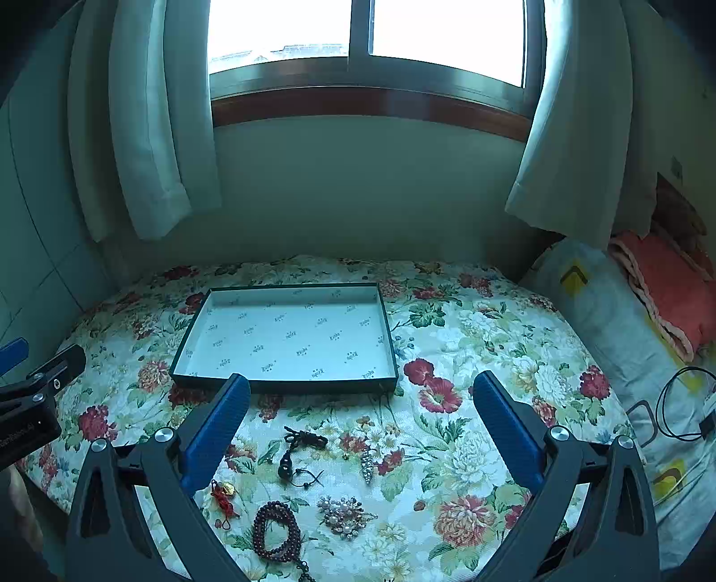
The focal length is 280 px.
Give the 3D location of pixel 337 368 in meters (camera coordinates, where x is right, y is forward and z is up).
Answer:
(-0.034, 0.387, -0.097)

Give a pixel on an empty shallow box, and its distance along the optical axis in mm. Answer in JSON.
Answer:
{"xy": [287, 385], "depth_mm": 338}

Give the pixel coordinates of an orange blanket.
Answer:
[671,286]

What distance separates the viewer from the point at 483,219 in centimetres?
67.8

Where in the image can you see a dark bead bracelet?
(275,531)

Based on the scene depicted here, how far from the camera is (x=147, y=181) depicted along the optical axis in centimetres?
36.0

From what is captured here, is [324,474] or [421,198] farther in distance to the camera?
[421,198]

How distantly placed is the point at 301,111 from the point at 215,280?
0.433 meters

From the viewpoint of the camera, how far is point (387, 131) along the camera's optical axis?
534mm

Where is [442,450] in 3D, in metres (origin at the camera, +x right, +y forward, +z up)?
(0.099, 0.289, -0.182)

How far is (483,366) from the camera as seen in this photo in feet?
1.284

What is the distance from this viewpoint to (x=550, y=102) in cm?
33.4

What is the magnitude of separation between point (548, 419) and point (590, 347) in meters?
0.306

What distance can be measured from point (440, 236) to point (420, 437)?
0.543m

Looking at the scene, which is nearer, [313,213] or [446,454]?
[446,454]

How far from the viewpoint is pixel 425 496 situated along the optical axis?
24.3 cm

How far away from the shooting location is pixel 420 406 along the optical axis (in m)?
0.342

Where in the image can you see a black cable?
[680, 412]

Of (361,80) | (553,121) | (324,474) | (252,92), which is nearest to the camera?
(324,474)

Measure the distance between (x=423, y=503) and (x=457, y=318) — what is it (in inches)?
12.92

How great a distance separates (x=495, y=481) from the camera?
24.8cm

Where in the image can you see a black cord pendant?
(286,469)

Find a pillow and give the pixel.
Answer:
[613, 313]
